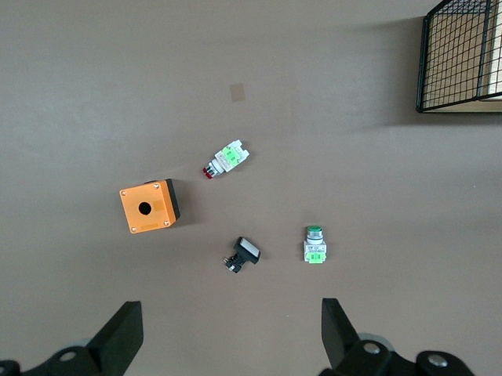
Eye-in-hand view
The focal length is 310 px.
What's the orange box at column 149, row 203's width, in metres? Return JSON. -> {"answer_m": 0.086}
